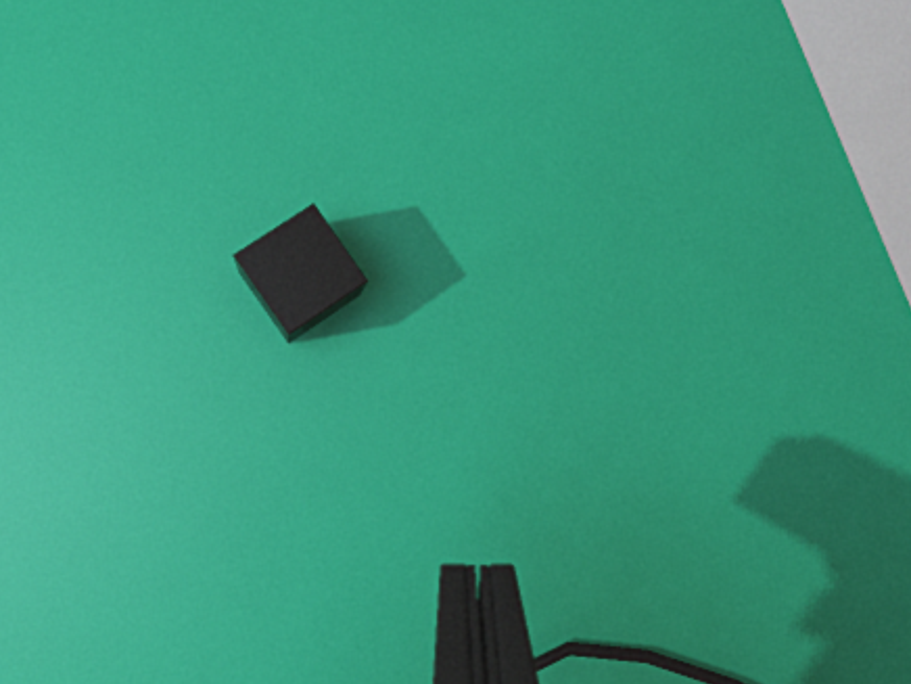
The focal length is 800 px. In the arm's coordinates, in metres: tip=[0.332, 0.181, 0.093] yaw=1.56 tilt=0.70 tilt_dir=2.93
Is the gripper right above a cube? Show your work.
Cube: at (299, 272)
Spot straight below the gripper: (406, 536)
Offset right in the image ≈ -0.031 m
Offset up in the image ≈ 0.067 m
Image right, in the arm's axes = (cos(yaw), sin(yaw)) = (cos(1.56), sin(1.56)) = (0.011, 1.000)
Image up, in the arm's axes = (-sin(yaw), cos(yaw)) = (-1.000, 0.011)
Move = offset right × image right + offset up × image up = -0.031 × (0.011, 1.000) + 0.067 × (-1.000, 0.011) = (-0.067, -0.030) m
New position = tip + move = (0.332, 0.181) + (-0.067, -0.030) = (0.265, 0.151) m
Length of the move = √((-0.067)² + (-0.030)²) = 0.073 m
Lined up (within 0.02 m)? 0.073 ≥ 0.02, so no
